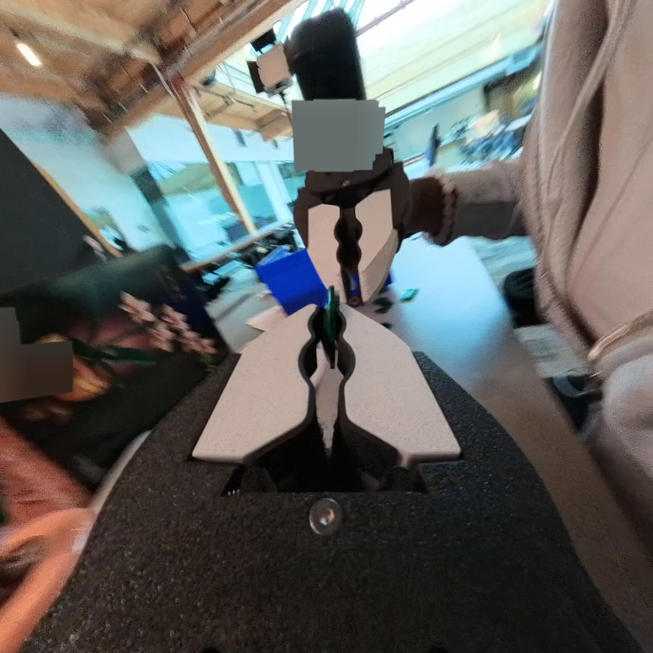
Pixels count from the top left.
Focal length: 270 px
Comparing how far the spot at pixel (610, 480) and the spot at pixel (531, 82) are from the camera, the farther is the spot at pixel (531, 82).
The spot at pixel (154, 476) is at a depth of 6 cm.
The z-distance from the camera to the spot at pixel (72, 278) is 27 cm.
